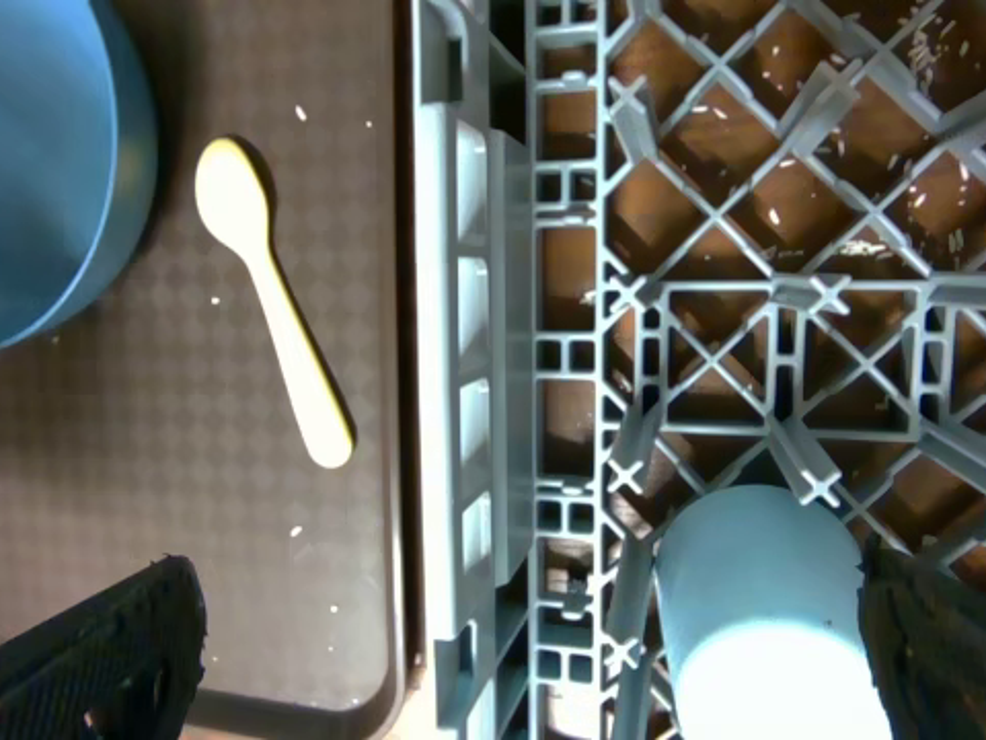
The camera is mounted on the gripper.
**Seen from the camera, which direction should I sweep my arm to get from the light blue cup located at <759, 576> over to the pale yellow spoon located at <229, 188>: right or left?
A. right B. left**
B

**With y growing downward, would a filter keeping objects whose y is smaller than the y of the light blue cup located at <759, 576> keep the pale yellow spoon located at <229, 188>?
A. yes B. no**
A

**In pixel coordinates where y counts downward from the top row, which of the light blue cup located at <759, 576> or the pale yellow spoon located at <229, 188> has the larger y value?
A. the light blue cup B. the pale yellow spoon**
A

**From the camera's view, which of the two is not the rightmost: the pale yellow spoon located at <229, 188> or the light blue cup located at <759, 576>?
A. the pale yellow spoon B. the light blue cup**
A

